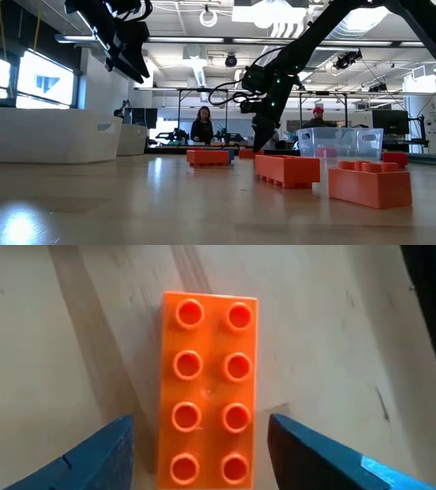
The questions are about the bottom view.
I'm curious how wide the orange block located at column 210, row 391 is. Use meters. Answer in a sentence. In reality, the orange block located at column 210, row 391 is 0.031 meters wide.
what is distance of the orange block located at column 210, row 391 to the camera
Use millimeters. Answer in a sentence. The estimated depth of the orange block located at column 210, row 391 from the camera is 106 millimeters.
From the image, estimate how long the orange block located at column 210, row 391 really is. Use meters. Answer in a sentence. At its longest, the orange block located at column 210, row 391 measures roughly 0.062 meters.
